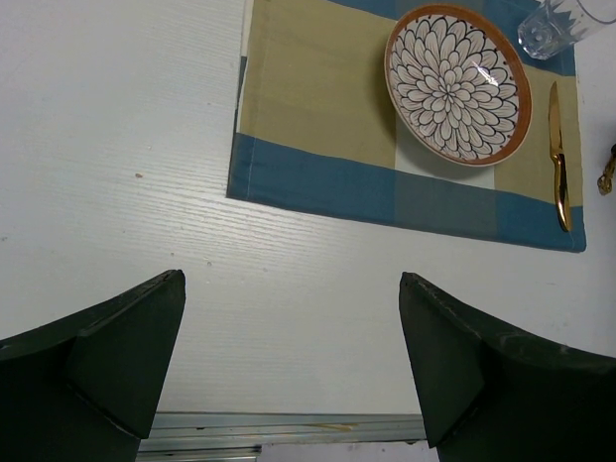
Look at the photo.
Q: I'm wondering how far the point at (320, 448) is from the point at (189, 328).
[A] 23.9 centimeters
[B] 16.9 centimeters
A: B
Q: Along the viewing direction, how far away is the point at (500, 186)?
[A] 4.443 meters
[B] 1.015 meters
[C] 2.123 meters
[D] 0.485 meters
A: D
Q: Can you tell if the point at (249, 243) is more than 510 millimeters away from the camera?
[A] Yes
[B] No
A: B
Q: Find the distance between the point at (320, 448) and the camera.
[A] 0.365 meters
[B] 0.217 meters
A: A
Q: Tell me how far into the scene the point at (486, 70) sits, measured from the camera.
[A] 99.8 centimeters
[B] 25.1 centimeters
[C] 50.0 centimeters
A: C
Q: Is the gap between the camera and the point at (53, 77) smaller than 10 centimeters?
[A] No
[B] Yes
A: A
